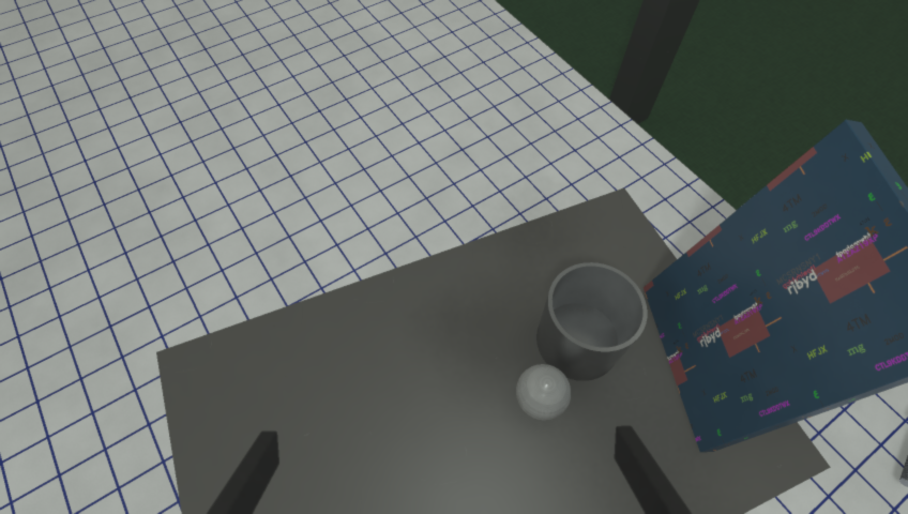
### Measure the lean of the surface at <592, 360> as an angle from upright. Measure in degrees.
1

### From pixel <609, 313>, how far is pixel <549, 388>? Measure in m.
0.095

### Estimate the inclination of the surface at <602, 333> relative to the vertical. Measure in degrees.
90

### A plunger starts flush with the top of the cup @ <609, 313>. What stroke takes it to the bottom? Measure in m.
0.059

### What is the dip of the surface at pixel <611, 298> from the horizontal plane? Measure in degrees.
89

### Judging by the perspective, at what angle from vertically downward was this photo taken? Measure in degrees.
31

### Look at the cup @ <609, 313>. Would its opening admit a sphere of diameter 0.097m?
no

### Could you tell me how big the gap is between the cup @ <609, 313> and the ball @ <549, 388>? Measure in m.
0.006

